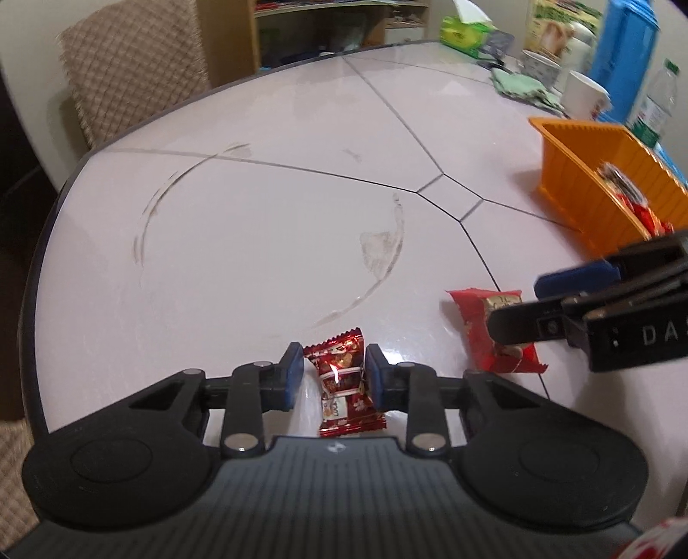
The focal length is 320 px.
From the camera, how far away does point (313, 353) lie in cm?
15.5

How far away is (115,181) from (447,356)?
349mm

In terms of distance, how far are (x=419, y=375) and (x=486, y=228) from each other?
0.188m

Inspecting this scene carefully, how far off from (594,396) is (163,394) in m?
0.245

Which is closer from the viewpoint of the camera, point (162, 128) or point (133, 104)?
point (162, 128)

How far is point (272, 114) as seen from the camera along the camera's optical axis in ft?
1.122

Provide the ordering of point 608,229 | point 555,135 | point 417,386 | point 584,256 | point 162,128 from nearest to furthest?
1. point 417,386
2. point 608,229
3. point 584,256
4. point 555,135
5. point 162,128

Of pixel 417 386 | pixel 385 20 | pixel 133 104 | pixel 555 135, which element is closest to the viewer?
pixel 417 386

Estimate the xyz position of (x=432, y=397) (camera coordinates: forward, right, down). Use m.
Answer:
(0.078, 0.026, 0.033)

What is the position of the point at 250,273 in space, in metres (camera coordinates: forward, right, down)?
(0.209, -0.056, 0.001)

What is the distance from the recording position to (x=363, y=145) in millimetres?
301

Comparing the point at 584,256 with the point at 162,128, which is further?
the point at 162,128

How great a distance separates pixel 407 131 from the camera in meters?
0.323

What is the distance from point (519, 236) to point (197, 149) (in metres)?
0.321

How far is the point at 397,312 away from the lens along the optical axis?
0.636 ft

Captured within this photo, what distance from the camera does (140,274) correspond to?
0.676 ft

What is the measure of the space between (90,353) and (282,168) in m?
0.219

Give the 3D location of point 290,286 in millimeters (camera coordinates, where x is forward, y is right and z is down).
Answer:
(204, -29, 9)

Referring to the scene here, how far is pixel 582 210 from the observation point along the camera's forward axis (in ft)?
0.742

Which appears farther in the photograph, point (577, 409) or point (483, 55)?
point (483, 55)

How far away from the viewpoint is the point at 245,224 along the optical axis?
9.24 inches

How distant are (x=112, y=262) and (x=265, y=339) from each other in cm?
14.9

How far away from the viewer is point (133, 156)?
301 mm
